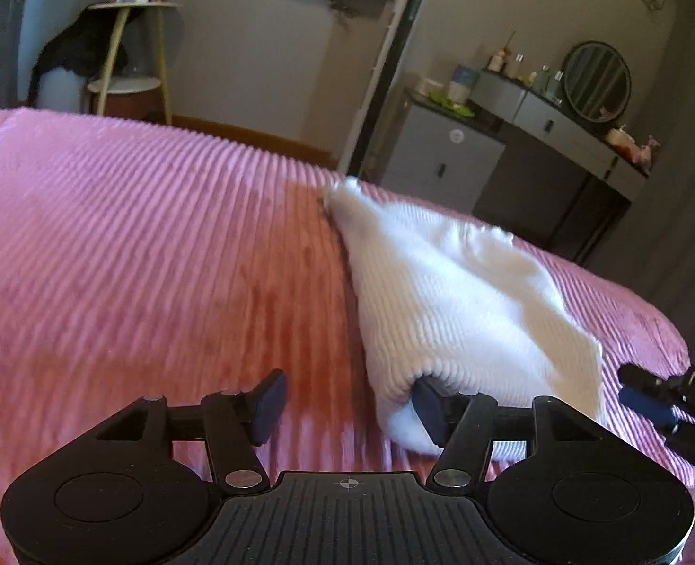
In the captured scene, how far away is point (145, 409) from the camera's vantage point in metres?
0.08

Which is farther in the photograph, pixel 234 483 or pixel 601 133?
pixel 601 133

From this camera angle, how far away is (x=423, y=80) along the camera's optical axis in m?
1.26

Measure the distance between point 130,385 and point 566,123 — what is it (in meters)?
1.45

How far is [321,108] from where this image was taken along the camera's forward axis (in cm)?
150.8

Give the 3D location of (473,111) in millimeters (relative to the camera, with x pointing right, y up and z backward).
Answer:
(509, 692, -1240)

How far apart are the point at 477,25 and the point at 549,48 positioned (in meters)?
0.35

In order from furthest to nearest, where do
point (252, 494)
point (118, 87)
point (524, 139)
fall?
point (524, 139) → point (118, 87) → point (252, 494)

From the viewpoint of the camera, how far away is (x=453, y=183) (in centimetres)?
124.8

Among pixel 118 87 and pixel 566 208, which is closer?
pixel 118 87

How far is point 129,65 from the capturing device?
130.3cm

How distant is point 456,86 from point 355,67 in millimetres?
457

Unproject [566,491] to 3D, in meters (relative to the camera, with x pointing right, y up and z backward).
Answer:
(0.043, -0.041, -0.050)

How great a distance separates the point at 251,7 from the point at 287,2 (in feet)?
0.57

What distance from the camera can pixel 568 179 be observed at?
60.24 inches

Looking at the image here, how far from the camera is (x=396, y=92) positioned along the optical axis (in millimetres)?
1322

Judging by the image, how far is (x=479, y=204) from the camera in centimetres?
169.8
